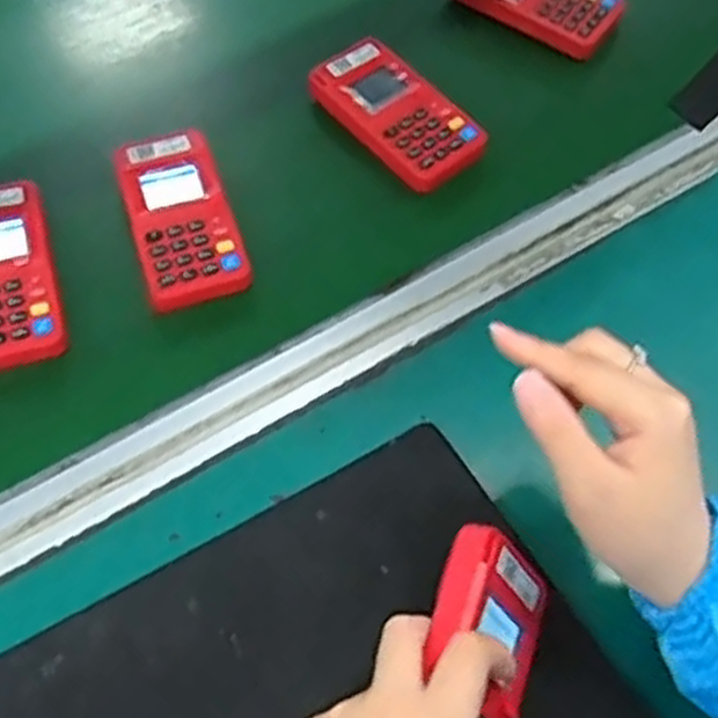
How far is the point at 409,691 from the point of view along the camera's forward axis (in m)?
0.357

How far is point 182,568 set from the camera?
0.447 meters

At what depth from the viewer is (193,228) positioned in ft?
1.813

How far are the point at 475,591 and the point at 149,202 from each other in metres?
0.316

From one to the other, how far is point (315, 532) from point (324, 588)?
2.9cm

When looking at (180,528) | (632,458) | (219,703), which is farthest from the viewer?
(180,528)

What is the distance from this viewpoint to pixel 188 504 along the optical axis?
0.476 meters

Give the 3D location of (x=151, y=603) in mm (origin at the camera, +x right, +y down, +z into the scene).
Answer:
(-101, 119, 438)

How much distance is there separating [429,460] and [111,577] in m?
0.173

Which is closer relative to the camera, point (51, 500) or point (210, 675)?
point (210, 675)

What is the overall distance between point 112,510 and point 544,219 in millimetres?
318

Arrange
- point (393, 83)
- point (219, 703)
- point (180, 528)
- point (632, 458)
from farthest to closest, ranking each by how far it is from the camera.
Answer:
point (393, 83) → point (180, 528) → point (219, 703) → point (632, 458)

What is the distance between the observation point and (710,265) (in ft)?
1.879

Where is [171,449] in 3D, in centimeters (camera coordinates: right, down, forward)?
(-10.2, 4.9, 49.0)

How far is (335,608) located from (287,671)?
3.7 centimetres

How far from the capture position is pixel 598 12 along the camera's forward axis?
0.668 meters

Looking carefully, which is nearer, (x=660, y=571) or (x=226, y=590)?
(x=660, y=571)

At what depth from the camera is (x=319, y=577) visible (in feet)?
1.469

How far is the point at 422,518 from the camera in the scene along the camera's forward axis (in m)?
0.470

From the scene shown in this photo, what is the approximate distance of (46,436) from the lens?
0.527m

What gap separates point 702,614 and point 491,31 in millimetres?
464

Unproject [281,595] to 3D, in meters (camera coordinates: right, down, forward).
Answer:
(-0.038, 0.115, 0.443)

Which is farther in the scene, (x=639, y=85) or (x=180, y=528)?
(x=639, y=85)
